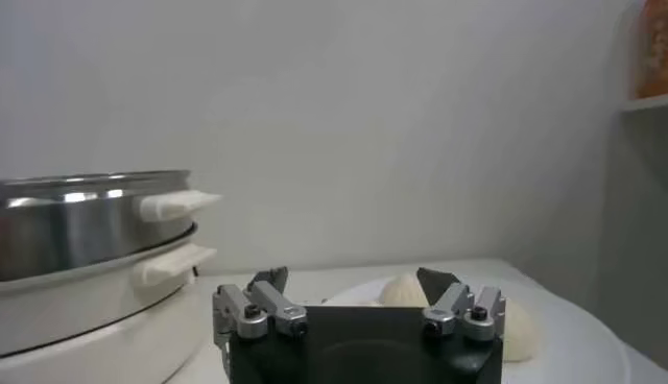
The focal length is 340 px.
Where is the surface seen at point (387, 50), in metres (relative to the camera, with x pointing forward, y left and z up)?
(0.625, -0.091, 0.262)

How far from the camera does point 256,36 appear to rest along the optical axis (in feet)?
2.041

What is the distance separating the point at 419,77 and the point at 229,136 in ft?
1.218

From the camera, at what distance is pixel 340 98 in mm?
634

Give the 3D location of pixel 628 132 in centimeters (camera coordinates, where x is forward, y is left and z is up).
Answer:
(64.5, -55.4, 11.7)

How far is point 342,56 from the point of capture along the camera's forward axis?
62.6 centimetres

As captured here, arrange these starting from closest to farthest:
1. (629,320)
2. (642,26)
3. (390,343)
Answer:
1. (390,343)
2. (642,26)
3. (629,320)

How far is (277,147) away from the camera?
0.646 metres

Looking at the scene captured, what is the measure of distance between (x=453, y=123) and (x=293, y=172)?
0.316 meters

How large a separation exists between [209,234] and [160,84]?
29.7 centimetres

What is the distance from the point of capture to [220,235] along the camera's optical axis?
0.669m

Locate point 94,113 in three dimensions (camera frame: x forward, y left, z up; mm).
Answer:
(641, 461, 152)

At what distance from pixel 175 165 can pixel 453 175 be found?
20.96 inches

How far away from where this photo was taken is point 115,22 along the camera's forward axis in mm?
622

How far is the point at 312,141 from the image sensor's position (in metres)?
0.645

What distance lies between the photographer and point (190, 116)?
2.101 feet

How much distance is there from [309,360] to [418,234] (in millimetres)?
569

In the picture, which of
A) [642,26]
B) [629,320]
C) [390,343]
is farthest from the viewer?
[629,320]

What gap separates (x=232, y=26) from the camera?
621 millimetres

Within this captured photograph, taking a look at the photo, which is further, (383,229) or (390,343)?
(383,229)

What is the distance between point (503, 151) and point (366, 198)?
10.89 inches

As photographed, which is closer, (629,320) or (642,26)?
(642,26)
